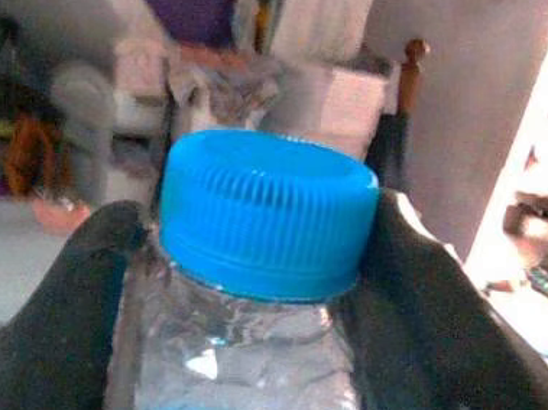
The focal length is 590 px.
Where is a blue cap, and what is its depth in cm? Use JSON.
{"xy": [269, 215], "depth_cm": 7.2}
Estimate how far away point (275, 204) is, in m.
0.071
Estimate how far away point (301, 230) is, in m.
0.073
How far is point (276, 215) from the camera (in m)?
0.072
